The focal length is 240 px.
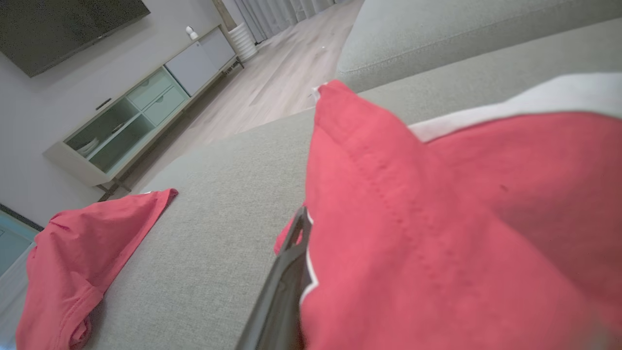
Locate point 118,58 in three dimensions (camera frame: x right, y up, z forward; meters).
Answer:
(-1.694, 1.198, 2.030)

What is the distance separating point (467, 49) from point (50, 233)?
62.3 cm

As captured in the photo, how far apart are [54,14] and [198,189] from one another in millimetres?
2462

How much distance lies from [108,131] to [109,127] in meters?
0.03

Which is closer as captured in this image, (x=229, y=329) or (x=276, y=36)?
(x=229, y=329)

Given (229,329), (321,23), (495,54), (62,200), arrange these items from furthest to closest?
(321,23)
(62,200)
(495,54)
(229,329)

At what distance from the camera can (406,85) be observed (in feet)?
0.86

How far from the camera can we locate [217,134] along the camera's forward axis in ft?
5.46

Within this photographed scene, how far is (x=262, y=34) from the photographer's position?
3557mm

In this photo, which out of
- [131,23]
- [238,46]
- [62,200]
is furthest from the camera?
[238,46]

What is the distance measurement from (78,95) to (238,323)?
2537 mm

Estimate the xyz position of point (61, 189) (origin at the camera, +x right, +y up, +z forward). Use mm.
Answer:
(-1793, 39, 1644)

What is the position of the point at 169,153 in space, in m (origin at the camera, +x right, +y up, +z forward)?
(-1.138, 0.332, 1.910)

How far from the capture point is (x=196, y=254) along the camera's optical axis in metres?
0.22

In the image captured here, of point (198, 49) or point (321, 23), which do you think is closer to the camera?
point (198, 49)

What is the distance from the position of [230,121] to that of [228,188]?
1.65 m

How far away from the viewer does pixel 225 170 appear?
12.52 inches

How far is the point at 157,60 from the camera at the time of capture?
2.34m

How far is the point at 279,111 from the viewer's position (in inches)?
56.17

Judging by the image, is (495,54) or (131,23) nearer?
(495,54)

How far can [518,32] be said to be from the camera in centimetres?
34.5

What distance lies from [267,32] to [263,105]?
2.63 meters

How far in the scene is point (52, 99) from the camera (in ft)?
5.36
